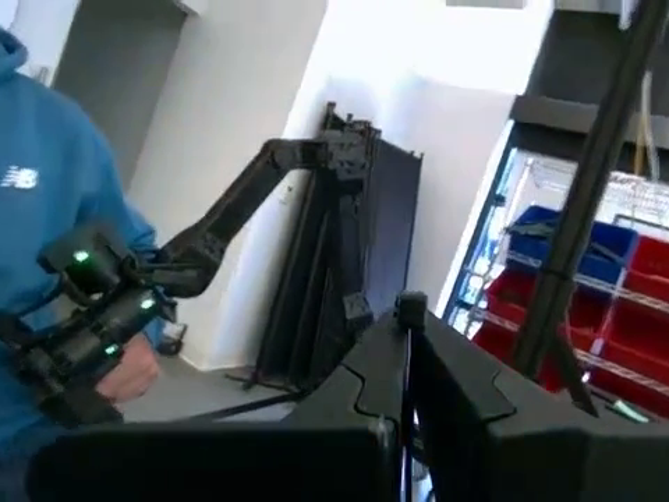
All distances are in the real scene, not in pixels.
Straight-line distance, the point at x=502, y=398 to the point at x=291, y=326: 2.6m.
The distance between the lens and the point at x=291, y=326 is 2.6m.
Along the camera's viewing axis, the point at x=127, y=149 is 2.7m out.
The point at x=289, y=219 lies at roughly 2.6m from the camera.
